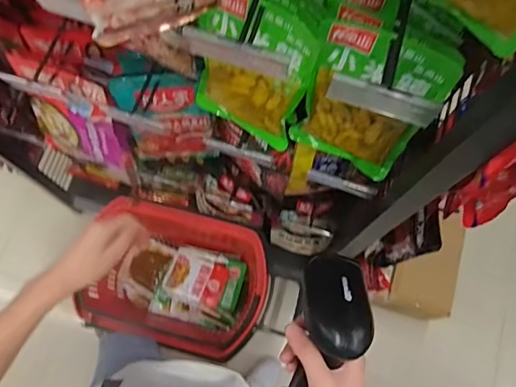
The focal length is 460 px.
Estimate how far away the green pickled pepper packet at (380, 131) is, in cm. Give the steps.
Opposite edges: (446, 28), (371, 179)
Actual size ≈ 20.9 cm
Size in pixels = sqrt((446 - 371)^2 + (179 - 28)^2) = 169 px
Depth = focal length * actual size / size in pixels = 460 * 20.9 / 169 = 56.9 cm
